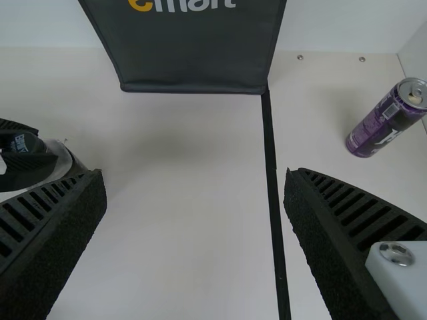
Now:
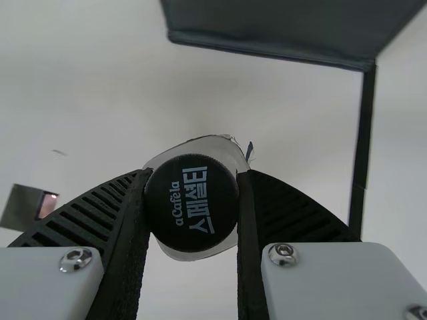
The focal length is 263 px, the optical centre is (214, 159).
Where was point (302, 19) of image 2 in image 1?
[209, 64]
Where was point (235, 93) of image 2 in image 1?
[175, 119]
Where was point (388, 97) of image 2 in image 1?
[281, 108]
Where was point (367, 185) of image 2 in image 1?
[277, 166]
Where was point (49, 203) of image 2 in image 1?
hidden
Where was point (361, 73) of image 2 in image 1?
[260, 96]
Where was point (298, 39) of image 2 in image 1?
[212, 78]
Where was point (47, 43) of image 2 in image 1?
[26, 102]
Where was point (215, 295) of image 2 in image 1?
[177, 265]
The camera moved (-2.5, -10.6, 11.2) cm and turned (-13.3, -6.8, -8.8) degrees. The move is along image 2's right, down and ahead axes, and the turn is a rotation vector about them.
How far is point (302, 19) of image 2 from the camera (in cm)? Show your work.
Same point in image 1: (209, 64)
Lens distortion: small
Corrected for the turn = (209, 64) rotated by (13.3, 6.8, 8.8) degrees = (263, -11)
Disparity in x = 263 - 302 = -39 px
Pixels from centre = 263 - 214 = 49 px
Depth = (focal length · move right - pixels from centre · move ahead) / disparity = (263 · (-2.5) - 49 · 11.2) / (-39) = (-657.5 - 548.8) / (-39) = -1206.3 / (-39) = 30.9 cm
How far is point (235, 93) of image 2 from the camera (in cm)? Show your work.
Same point in image 1: (175, 119)
Lens distortion: small
Corrected for the turn = (175, 119) rotated by (13.3, 6.8, 8.8) degrees = (217, 50)
Disparity in y = 50 - 93 = -43 px
Pixels from centre = 50 - 159 = -109 px
Depth = (focal length · move down - pixels from centre · move ahead) / disparity = (263 · (-10.6) - (-109) · 11.2) / (-43) = (-2787.8 - (-1220.8)) / (-43) = -1567 / (-43) = 36.4 cm
